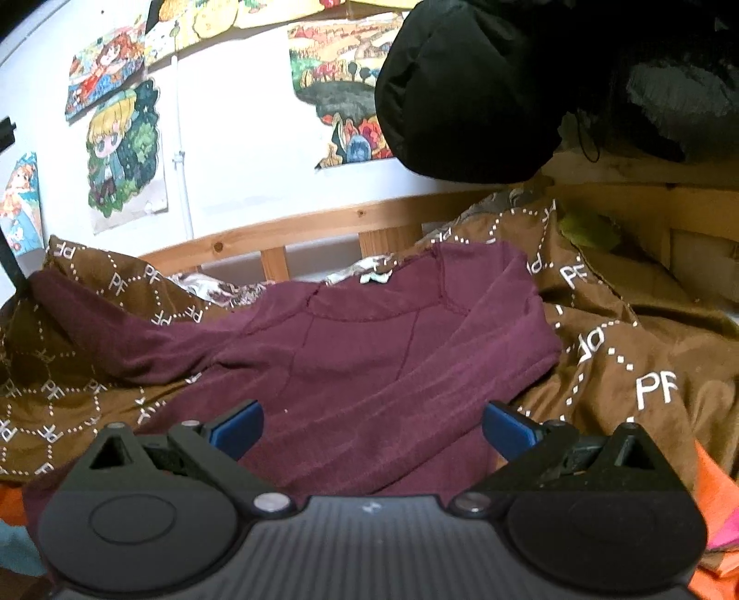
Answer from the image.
Depth comparison of the brown blanket near (646, 369) and the maroon shirt near (370, 341): the farther is the maroon shirt.
The z-distance from the camera to the surface at (408, 192) is 648 millimeters.
The surface at (321, 89) sits 575 millimeters from the camera.
From the look of it, the surface at (350, 69) is 562 millimeters from the camera.
The surface at (332, 52) has a depth from the camera of 549 millimeters.
From the viewpoint of this photo, the surface at (251, 110) is 582 millimeters away.
In the real scene, the brown blanket near (646, 369) and the maroon shirt near (370, 341) are separated by 272 millimeters, point to point.
